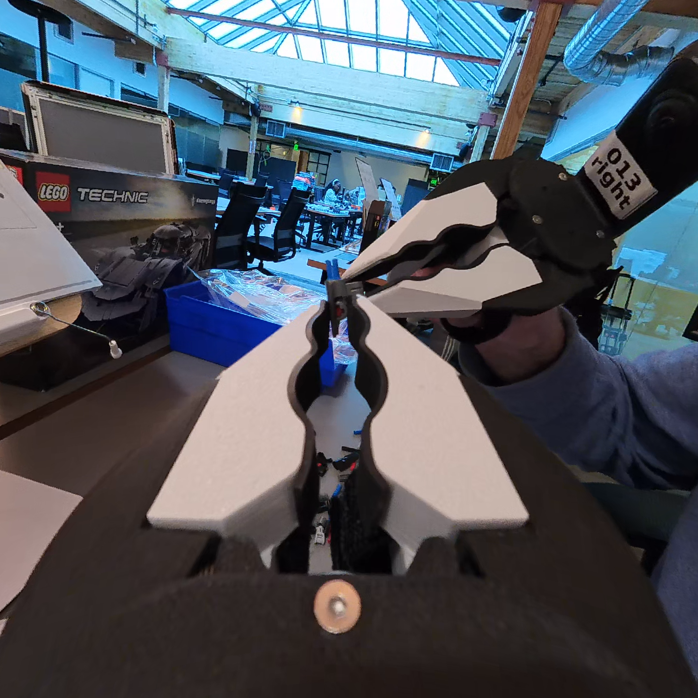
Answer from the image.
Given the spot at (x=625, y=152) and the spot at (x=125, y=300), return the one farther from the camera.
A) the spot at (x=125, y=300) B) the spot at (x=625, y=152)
A) the spot at (x=125, y=300)
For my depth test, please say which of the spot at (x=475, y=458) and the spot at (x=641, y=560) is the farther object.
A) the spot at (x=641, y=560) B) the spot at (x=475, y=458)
A) the spot at (x=641, y=560)
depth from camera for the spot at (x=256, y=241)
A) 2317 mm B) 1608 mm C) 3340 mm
C) 3340 mm
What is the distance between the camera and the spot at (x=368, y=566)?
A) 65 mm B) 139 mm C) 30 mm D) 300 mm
D) 300 mm
